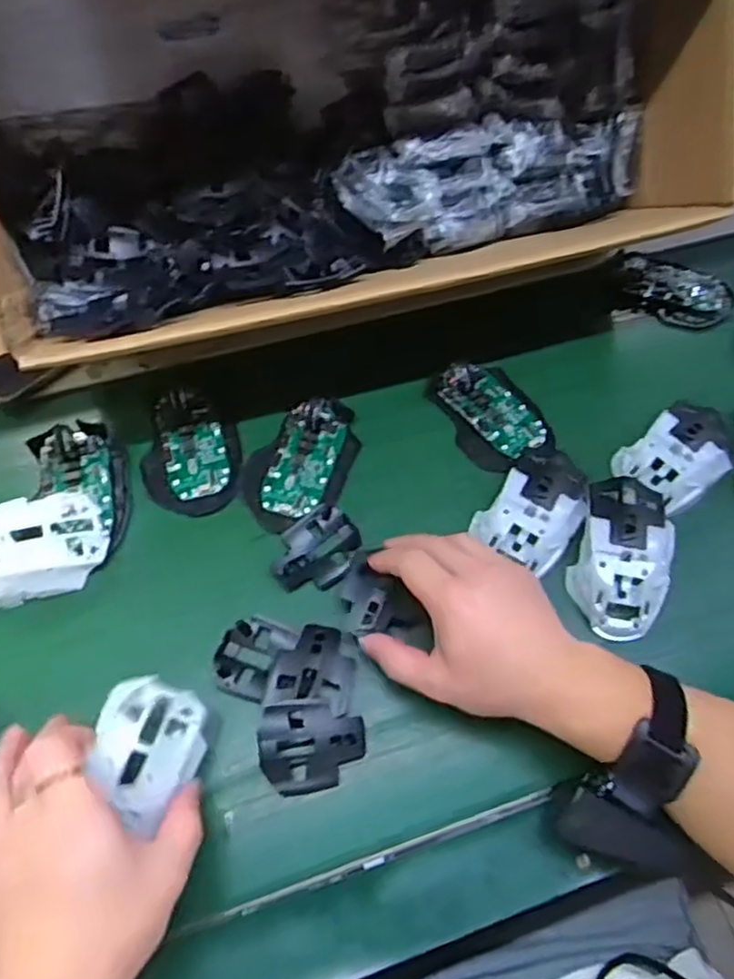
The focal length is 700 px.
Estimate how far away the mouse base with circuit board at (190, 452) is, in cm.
53.0
